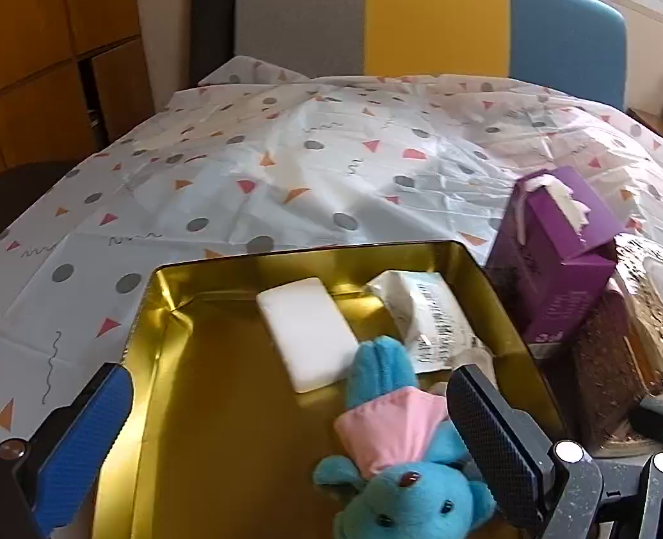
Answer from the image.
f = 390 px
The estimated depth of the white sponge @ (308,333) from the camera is 11.7 inches.
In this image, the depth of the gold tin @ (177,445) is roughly 9.7 inches.
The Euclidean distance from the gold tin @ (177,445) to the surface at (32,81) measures 43.1 inches.
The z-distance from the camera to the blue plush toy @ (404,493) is 6.5 inches.
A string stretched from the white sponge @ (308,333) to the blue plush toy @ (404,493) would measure 6.1 inches.
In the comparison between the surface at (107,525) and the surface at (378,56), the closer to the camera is the surface at (107,525).
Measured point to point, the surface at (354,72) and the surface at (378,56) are 3.0 inches apart.
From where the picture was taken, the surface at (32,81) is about 30.0 inches away.
